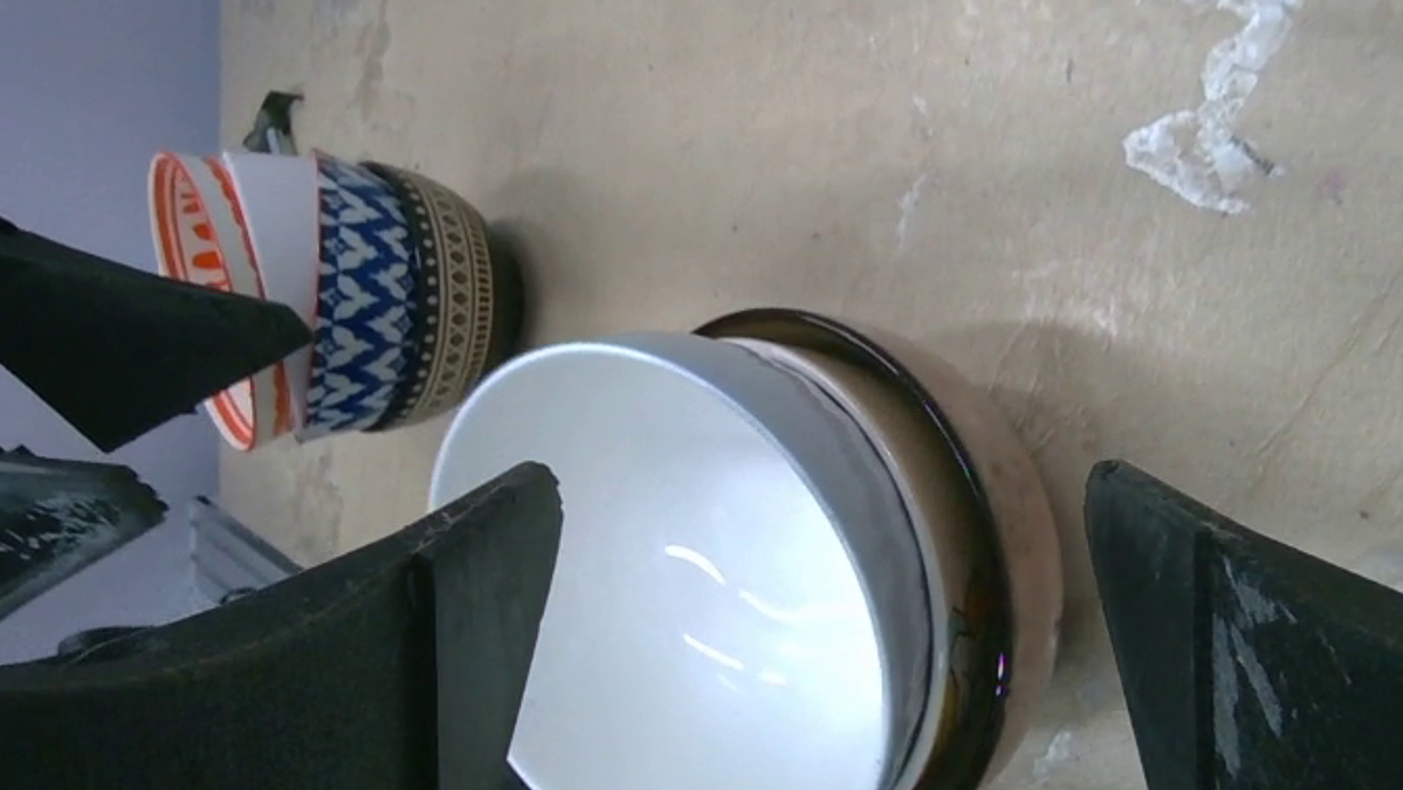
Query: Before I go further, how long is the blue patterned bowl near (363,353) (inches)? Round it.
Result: 4 inches
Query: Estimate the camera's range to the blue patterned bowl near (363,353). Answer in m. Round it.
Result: 0.33 meters
